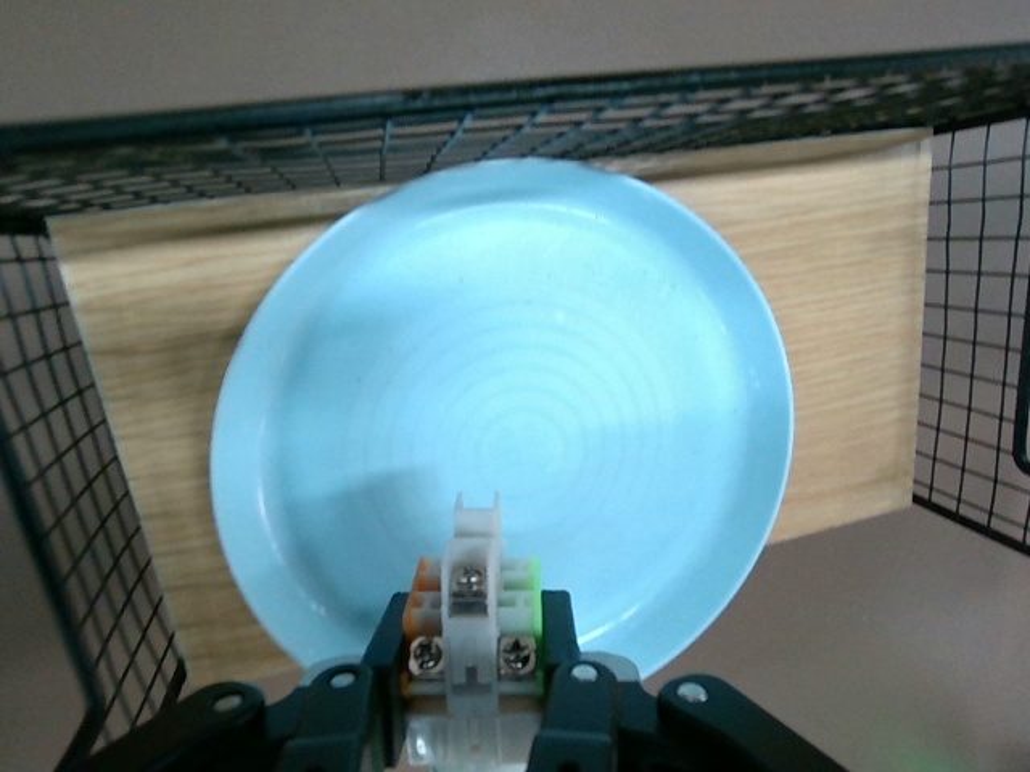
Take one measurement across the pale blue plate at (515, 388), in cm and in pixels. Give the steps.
Physical span: about 18.8 cm
Edges: (218, 407), (794, 423)
Apparent span = sqrt((794 - 218)^2 + (423 - 407)^2) = 576 px
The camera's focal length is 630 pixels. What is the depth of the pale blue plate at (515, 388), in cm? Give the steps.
Distance from the camera = focal length * physical span / apparent span = 630 * 18.8 / 576 = 20.6 cm
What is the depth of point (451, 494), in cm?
21.0
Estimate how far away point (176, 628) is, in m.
0.20
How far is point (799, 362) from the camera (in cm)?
23.5
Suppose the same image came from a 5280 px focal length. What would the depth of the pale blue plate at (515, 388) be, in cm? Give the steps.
Distance from the camera = focal length * physical span / apparent span = 5280 * 18.8 / 576 = 172.3 cm
